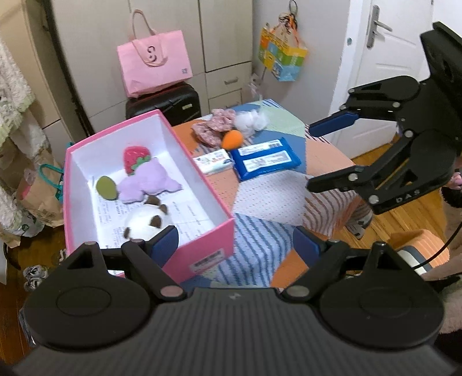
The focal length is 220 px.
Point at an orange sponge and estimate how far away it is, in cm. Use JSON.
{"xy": [232, 139], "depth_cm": 44.4}
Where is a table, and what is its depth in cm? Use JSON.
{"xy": [260, 200], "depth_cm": 37.9}
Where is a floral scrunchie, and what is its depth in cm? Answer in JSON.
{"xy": [214, 124], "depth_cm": 44.7}
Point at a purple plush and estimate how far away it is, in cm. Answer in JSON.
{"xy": [147, 182], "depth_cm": 36.3}
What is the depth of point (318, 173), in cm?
41.6
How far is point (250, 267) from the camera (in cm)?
30.0
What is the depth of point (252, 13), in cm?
102.8
